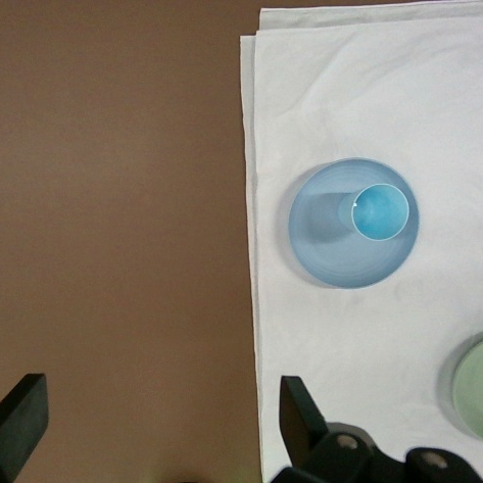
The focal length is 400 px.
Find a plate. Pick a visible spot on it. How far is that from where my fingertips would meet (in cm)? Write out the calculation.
Where the fingertips would meet: at (163, 399), depth ≈ 16.4 cm
Plate: at (335, 254), depth ≈ 61.6 cm
Ahead = object depth − fingertip depth = 61.6 − 16.4 = 45.2 cm
Right of the fingertips ≈ 24.0 cm
Down from the fingertips ≈ -5.4 cm
Distance = √(ahead² + right² + down²) = √(45.2² + 24.0² + (-5.4)²) = 51.5 cm
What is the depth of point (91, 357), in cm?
66.8
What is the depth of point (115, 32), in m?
0.594
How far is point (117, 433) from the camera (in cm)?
68.5
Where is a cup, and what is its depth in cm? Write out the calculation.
Location: (374, 211)
Edges: (338, 212), (408, 212)
Size in the image = 408 − 338 = 70 px
Real size ≈ 9.8 cm
Depth = focal length × real size / size in the image = 400 × 9.8 / 70 = 56.0 cm
